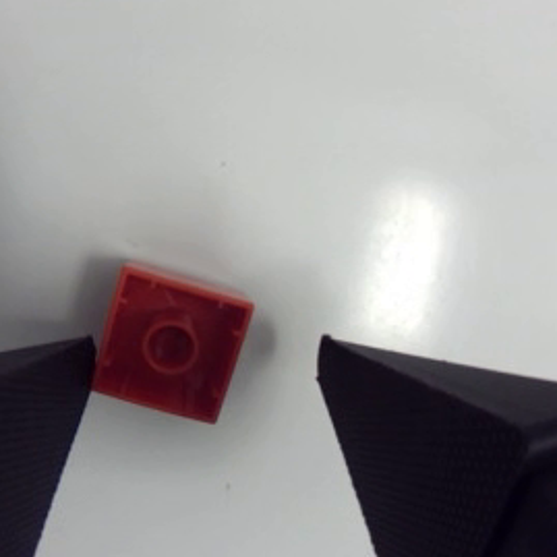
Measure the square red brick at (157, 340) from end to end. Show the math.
True size ≈ 3.3 cm
Opposite edges: (107, 325), (235, 364)
Apparent size = √((235 − 107)² + (364 − 325)²) = 134 px
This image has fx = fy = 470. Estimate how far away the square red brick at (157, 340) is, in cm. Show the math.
Depth = focal length × true size ÷ apparent size = 470 × 3.3 ÷ 134 = 11.6 cm
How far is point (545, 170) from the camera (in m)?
0.135
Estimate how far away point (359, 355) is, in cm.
9.0
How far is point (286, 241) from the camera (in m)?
0.130
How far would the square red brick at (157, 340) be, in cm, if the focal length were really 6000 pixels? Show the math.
Depth = focal length × true size ÷ apparent size = 6000 × 3.3 ÷ 134 = 147.8 cm
